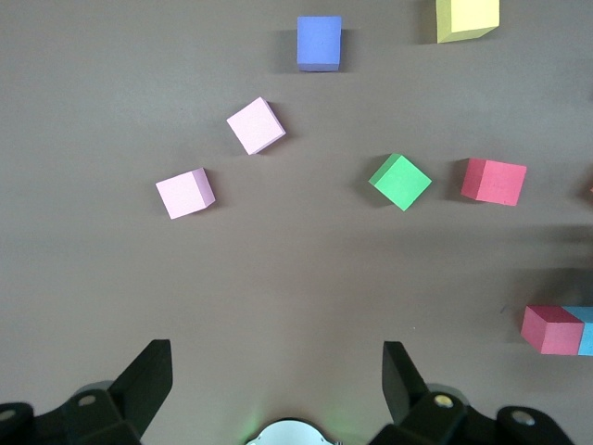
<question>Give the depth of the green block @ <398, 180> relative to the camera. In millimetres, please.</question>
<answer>From where the picture was taken, the green block @ <398, 180> is about 534 millimetres away.</answer>
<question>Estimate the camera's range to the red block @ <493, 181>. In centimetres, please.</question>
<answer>The red block @ <493, 181> appears at a camera distance of 52.8 centimetres.</answer>
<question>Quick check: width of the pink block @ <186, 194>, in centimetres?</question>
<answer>Measured across, the pink block @ <186, 194> comes to 7.3 centimetres.</answer>
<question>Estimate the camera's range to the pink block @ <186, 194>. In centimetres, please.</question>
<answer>The pink block @ <186, 194> lies at roughly 55.0 centimetres from the camera.</answer>
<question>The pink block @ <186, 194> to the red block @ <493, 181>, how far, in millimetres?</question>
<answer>Straight-line distance, the pink block @ <186, 194> to the red block @ <493, 181>: 460 millimetres.</answer>
